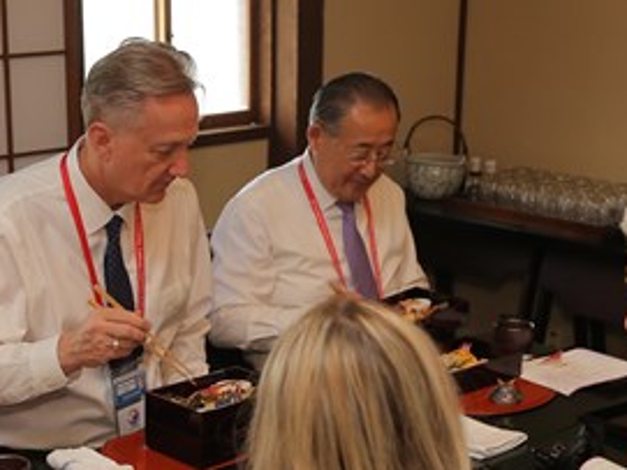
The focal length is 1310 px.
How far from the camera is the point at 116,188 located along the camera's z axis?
293cm

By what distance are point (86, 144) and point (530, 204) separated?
8.26 ft

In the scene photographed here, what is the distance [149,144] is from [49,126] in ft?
5.76

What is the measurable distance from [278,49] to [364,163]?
168 cm

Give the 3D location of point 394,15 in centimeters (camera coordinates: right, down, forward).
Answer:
(33, -90, 552)

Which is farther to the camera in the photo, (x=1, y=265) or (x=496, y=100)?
(x=496, y=100)

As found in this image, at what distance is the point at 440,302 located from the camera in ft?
10.5

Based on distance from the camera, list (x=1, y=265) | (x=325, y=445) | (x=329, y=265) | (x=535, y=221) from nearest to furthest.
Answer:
1. (x=325, y=445)
2. (x=1, y=265)
3. (x=329, y=265)
4. (x=535, y=221)

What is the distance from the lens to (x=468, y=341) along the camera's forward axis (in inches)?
119

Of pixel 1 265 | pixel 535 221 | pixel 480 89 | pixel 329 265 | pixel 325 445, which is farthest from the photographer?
pixel 480 89

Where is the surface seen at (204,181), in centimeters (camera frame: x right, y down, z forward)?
(-41, -20, 494)

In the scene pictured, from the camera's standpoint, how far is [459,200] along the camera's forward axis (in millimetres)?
5246

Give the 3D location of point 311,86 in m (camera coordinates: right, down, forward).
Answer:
(-0.01, -0.58, 5.18)

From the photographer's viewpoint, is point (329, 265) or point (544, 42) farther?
point (544, 42)

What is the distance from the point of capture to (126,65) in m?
2.84

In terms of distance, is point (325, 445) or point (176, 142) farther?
point (176, 142)

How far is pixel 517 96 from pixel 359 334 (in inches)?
178

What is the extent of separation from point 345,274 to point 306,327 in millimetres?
2400

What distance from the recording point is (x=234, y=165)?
505 centimetres

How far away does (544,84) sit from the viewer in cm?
552

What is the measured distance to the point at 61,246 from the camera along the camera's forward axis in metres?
2.94

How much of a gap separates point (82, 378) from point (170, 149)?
0.54 meters

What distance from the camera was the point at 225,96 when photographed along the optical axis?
16.9 ft
